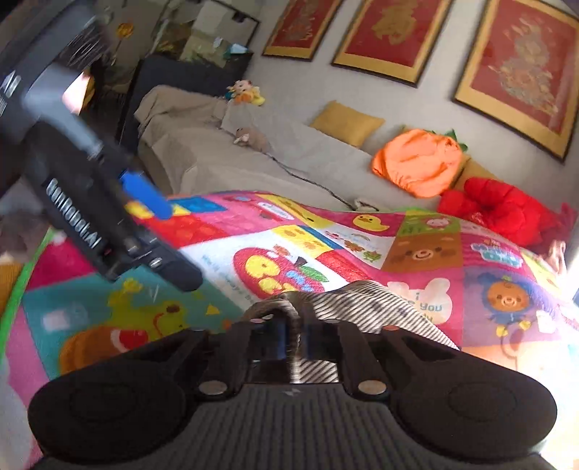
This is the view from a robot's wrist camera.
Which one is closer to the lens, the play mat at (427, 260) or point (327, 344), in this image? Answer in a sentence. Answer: Between the play mat at (427, 260) and point (327, 344), the lens is nearest to point (327, 344).
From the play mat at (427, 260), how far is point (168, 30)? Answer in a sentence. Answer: The Euclidean distance from the play mat at (427, 260) to point (168, 30) measures 269.4 centimetres.
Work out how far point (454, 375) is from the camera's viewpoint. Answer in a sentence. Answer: The distance between the lens and point (454, 375) is 5.4 centimetres.
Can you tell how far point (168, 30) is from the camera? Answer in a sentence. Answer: The camera sees point (168, 30) at a depth of 167.0 centimetres.
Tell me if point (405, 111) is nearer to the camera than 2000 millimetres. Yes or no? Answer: yes
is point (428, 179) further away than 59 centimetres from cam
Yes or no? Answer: yes
